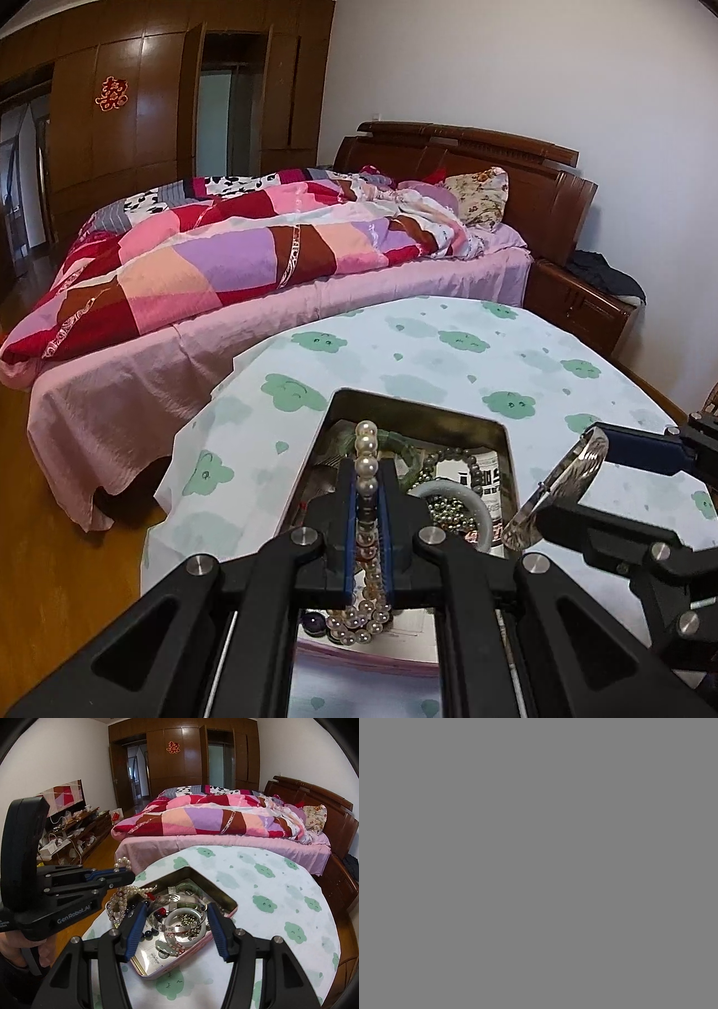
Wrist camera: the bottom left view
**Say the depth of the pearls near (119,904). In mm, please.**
170 millimeters

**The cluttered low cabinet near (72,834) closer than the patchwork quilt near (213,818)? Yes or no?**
no

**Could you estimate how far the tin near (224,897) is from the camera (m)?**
0.247 meters

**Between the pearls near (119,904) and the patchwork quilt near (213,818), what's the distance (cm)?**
81.5 centimeters

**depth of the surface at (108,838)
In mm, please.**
2055 millimeters

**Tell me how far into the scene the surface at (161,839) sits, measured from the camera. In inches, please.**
32.8 inches

